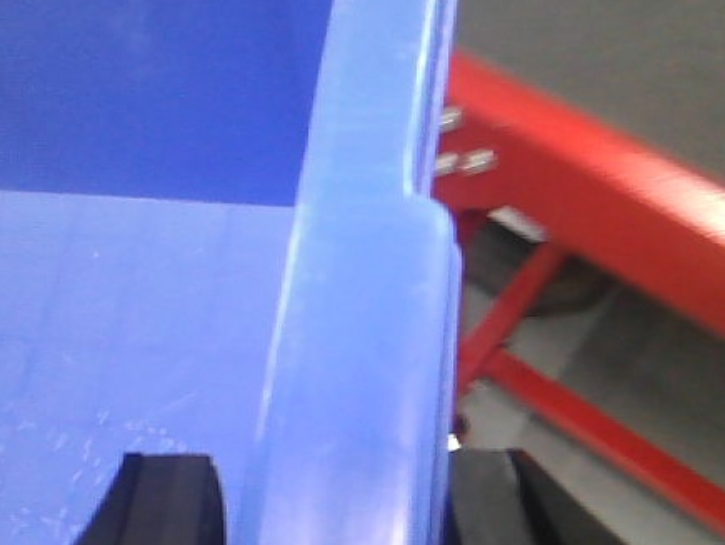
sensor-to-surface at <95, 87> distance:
26.0 centimeters
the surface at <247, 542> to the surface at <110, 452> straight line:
19.1 centimeters
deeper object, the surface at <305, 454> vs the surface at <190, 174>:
The surface at <190, 174>
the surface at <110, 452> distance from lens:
26.4 centimeters
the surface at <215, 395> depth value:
28.2 centimeters
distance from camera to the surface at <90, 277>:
30.2 centimeters
